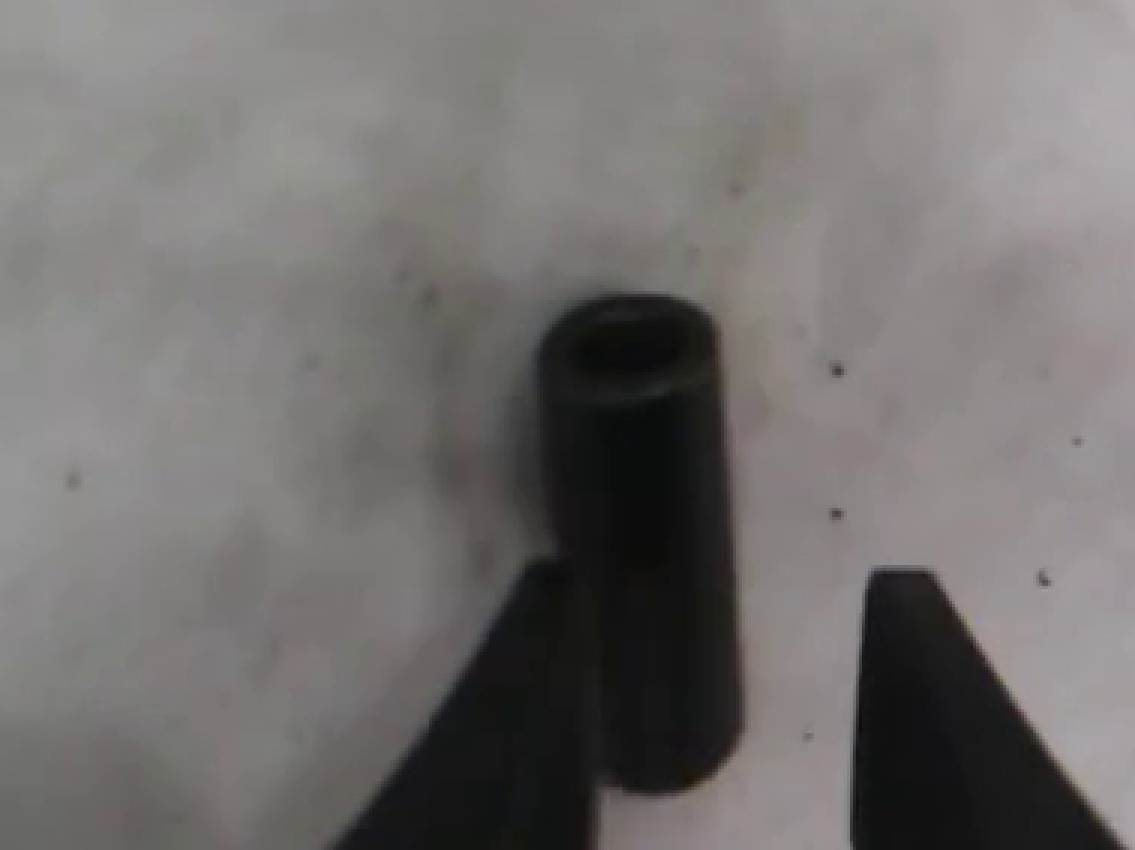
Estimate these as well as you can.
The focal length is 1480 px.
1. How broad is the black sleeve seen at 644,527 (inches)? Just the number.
0.7
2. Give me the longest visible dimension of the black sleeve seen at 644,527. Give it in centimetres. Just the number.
5.2
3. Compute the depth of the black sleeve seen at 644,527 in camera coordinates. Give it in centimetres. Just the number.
14.1
